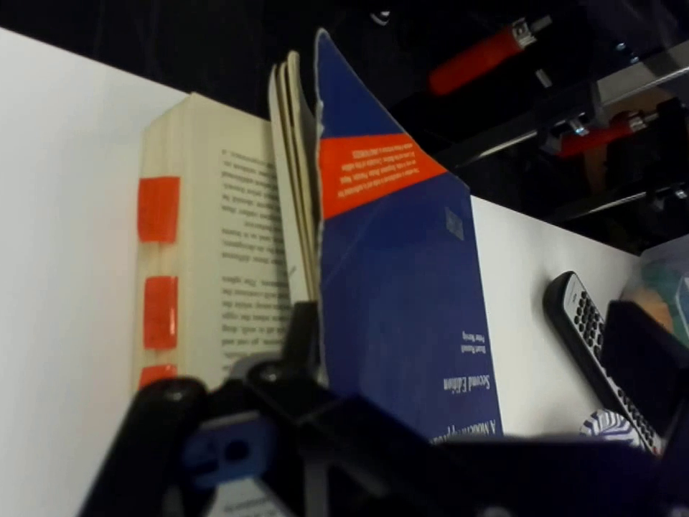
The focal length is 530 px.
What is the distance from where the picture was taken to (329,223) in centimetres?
20.8

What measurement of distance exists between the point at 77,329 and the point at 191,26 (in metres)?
1.142

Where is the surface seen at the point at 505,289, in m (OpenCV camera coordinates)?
(0.125, 0.024, 0.405)

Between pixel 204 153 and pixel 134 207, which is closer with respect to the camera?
pixel 204 153

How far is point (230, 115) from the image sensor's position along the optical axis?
210 mm

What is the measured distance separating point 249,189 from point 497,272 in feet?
0.823

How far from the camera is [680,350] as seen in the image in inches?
4.90

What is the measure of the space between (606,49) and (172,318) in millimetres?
318

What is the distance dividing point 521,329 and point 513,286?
3.4 centimetres

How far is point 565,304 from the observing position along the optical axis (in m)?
0.427

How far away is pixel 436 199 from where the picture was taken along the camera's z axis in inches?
11.34

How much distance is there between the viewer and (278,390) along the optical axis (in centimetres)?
11.0

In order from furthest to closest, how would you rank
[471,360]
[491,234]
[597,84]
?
[491,234]
[597,84]
[471,360]

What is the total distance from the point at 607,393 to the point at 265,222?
14.79 inches

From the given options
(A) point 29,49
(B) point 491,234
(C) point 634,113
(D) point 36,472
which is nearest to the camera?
(D) point 36,472

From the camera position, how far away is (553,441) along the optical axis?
0.096 meters

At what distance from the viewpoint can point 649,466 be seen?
0.081 meters

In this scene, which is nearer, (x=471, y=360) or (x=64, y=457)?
(x=64, y=457)

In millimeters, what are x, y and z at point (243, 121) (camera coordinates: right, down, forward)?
(-40, -55, 213)

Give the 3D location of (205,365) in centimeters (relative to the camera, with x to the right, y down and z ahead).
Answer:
(-4.7, 3.7, 18.2)

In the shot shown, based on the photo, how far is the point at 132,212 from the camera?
224mm

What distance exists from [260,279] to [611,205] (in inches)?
18.33

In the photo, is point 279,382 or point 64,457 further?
point 64,457
